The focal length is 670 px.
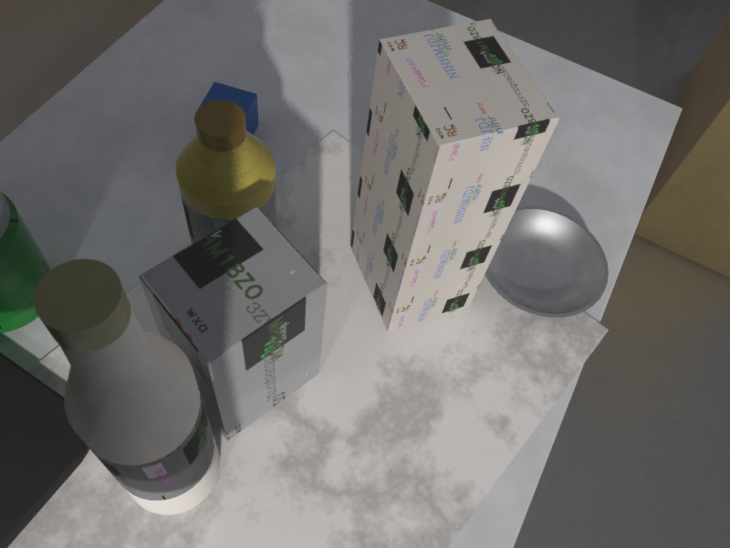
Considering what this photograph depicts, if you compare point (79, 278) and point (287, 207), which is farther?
point (287, 207)

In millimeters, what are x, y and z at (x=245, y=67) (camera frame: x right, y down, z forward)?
(-112, -195, 635)

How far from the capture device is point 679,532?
3.920 ft

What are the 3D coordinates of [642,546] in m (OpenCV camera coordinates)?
(0.486, 0.476, 1.177)

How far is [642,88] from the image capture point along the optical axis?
178.8cm

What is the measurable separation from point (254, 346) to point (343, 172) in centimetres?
25.2

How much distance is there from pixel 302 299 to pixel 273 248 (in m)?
0.036

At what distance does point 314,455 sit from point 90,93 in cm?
38.2

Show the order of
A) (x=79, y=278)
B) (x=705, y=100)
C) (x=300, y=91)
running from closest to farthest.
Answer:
1. (x=79, y=278)
2. (x=300, y=91)
3. (x=705, y=100)

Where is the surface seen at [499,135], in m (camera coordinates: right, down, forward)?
(0.068, -0.070, 0.339)

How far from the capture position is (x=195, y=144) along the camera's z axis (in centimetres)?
41.8

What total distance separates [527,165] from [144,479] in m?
0.266

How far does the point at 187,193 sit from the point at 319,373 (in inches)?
6.15

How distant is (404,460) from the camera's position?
456mm

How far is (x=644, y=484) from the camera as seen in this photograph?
48.59 inches

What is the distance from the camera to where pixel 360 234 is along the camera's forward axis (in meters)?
0.501

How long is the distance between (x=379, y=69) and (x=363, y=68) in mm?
286

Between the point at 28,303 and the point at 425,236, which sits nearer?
the point at 425,236

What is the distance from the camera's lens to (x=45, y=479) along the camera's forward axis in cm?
41.8

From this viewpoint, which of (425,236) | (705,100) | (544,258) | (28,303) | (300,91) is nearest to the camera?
(425,236)

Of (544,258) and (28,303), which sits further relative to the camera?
(544,258)

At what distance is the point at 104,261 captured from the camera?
0.514 m

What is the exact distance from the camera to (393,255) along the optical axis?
0.441 metres
